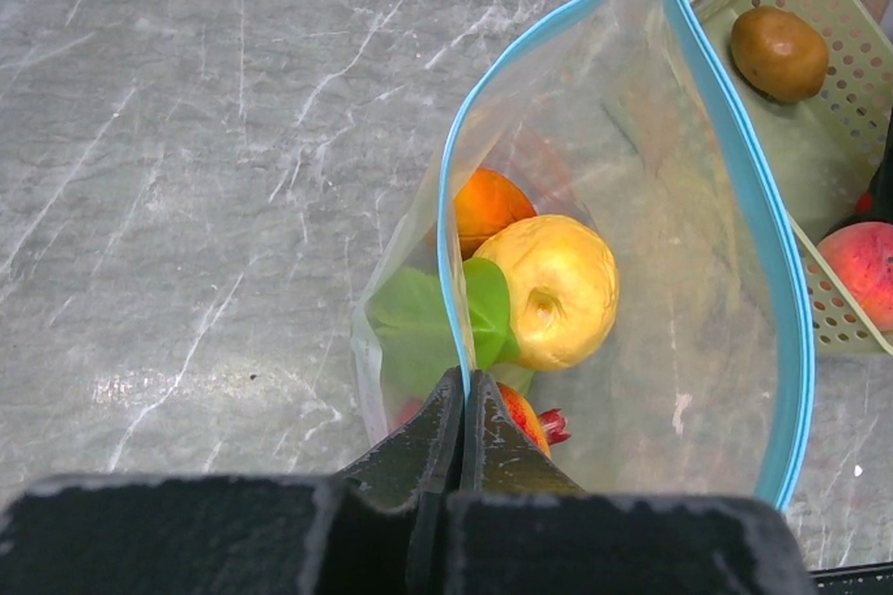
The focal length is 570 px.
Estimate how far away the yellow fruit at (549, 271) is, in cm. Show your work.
Physical size: about 6.5 cm
Endpoints: (528, 218), (585, 358)
Size in pixels = sqrt((585 - 528)^2 + (358 - 218)^2) = 151 px
Depth = focal length * physical size / size in pixels = 570 * 6.5 / 151 = 24.5 cm
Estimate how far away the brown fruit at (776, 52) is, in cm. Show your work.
Physical size: about 8.6 cm
Endpoints: (732, 28), (824, 78)
Size in pixels = sqrt((824 - 732)^2 + (78 - 28)^2) = 105 px
Depth = focal length * physical size / size in pixels = 570 * 8.6 / 105 = 46.7 cm
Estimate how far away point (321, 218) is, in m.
0.359
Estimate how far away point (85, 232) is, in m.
0.314
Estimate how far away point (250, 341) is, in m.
0.331
